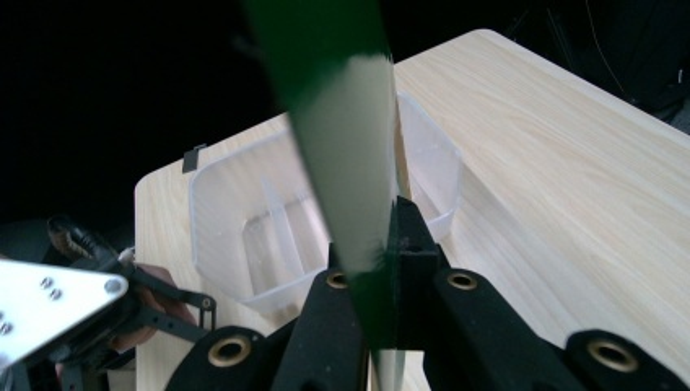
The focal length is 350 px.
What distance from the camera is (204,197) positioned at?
354 millimetres

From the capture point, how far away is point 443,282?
71mm

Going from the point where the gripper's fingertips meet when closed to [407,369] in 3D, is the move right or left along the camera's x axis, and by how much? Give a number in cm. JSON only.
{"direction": "right", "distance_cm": 4.3}

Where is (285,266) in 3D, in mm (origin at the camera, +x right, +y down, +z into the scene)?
(-61, 73, 372)

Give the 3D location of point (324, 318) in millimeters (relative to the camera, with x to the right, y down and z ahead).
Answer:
(-3, 21, 62)

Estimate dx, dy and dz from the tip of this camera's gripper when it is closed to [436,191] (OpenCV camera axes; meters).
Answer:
(0.088, -0.014, 0.255)

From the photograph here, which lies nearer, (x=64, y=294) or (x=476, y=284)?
(x=476, y=284)

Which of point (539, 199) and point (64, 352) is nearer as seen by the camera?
point (64, 352)

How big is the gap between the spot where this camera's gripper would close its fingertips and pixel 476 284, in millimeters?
46

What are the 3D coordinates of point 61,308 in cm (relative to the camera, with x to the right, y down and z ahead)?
(-14.0, 5.5, 17.3)

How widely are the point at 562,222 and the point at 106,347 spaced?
0.378 m

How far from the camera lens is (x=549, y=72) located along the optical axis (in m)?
0.475

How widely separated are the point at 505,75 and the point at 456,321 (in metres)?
0.513

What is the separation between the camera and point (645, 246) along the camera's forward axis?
0.994ft

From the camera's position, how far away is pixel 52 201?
3.155 feet

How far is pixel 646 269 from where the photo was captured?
29.0 centimetres

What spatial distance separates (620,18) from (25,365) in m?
1.508

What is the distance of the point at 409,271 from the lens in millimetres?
78

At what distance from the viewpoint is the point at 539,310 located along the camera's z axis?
0.290 m

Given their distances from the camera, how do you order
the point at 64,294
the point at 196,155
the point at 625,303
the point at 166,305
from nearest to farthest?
the point at 64,294 → the point at 166,305 → the point at 625,303 → the point at 196,155

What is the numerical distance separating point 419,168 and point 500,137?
110 millimetres

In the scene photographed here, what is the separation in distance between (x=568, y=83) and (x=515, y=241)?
0.849 ft

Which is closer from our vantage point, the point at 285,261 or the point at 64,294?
the point at 64,294

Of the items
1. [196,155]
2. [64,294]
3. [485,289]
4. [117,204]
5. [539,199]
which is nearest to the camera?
[485,289]

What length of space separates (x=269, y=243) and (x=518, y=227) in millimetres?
259

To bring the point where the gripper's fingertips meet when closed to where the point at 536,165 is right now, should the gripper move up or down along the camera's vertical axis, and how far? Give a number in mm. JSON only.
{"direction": "up", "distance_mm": 42}

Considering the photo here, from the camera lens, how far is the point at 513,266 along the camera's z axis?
12.51 inches
